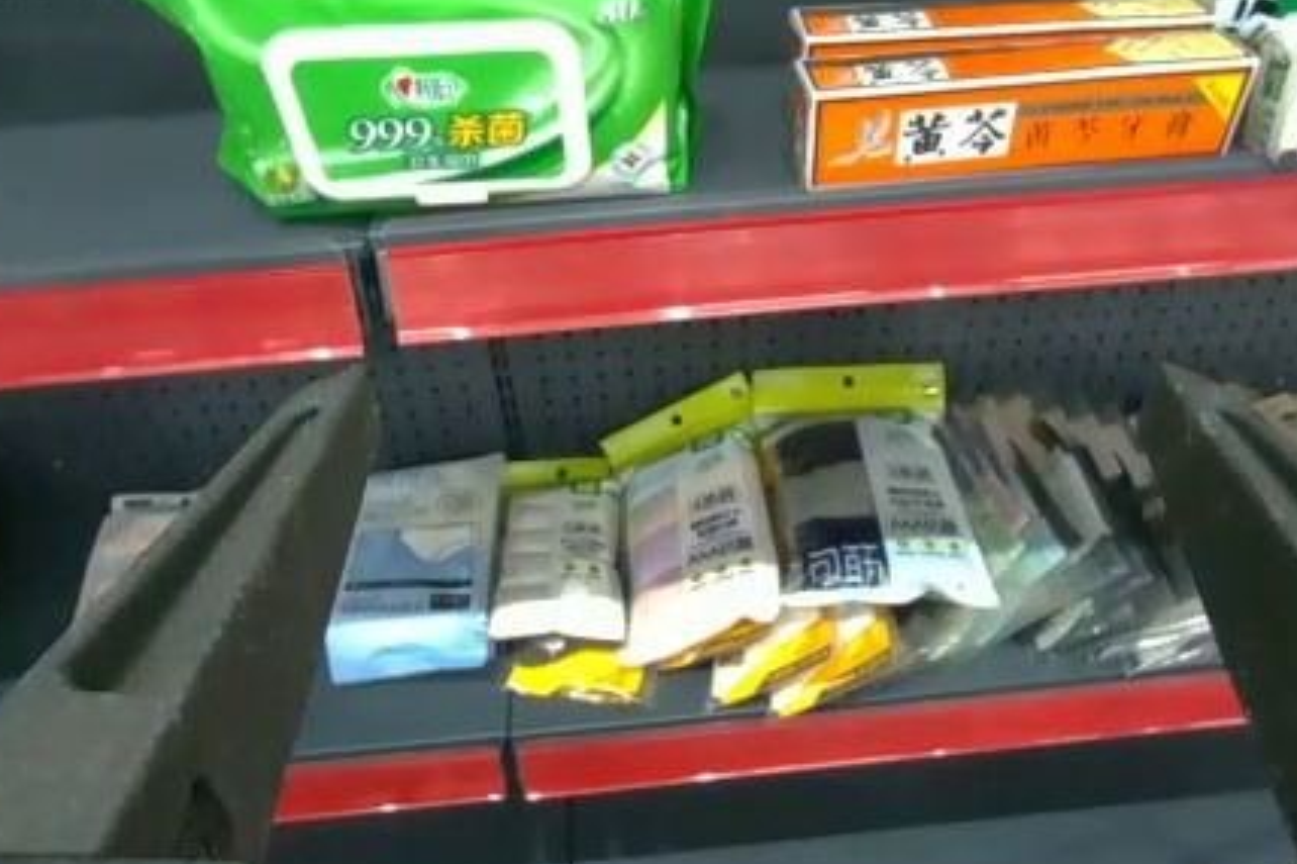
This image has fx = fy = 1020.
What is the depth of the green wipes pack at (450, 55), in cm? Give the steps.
True size ≈ 18.3 cm
Opposite edges: (210, 71), (702, 39)
Apparent size = √((702 − 210)² + (71 − 39)²) = 493 px
Distance from the camera = focal length × true size / apparent size = 1020 × 18.3 / 493 = 37.9 cm
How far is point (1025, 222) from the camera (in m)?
0.430
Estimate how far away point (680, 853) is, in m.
1.040
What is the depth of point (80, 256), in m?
0.421
